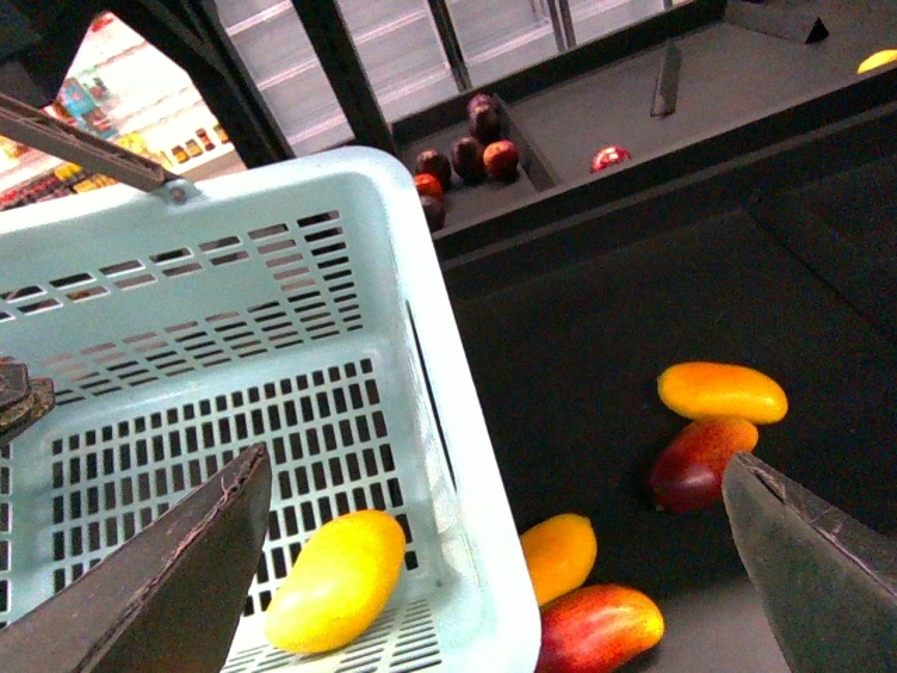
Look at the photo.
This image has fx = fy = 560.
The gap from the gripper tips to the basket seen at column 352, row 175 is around 25.1cm.
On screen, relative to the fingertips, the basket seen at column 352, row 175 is higher.
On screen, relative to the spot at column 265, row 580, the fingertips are higher.
